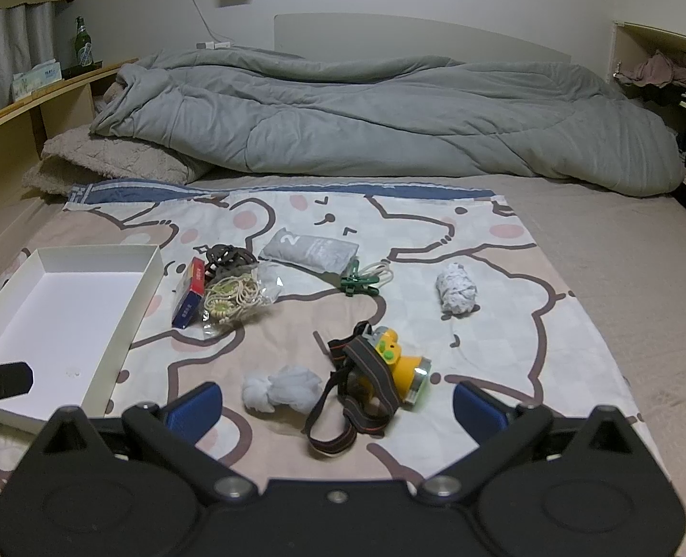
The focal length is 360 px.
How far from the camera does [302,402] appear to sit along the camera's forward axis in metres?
0.304

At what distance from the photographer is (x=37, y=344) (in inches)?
14.31

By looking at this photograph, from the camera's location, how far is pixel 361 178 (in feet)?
2.611

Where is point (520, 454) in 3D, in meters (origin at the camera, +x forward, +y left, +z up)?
(0.064, -0.039, -0.038)

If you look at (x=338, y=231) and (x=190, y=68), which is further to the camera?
(x=190, y=68)

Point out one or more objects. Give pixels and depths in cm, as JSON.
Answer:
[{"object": "fluffy white puff", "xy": [281, 388], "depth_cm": 31.1}]

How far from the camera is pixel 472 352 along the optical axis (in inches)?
15.30

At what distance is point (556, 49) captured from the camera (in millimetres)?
1027

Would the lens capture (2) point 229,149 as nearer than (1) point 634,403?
No

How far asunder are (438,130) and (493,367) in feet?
2.052

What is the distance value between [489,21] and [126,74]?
1.221 metres

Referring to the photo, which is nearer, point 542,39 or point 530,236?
point 530,236

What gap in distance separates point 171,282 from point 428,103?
2.399 feet

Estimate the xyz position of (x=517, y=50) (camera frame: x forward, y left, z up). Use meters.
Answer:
(1.045, -0.667, 0.888)

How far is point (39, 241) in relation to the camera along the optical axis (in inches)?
20.43

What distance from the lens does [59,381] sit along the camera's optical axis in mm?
326

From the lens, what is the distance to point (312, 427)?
31.4 centimetres

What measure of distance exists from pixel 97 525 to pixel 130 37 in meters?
1.580
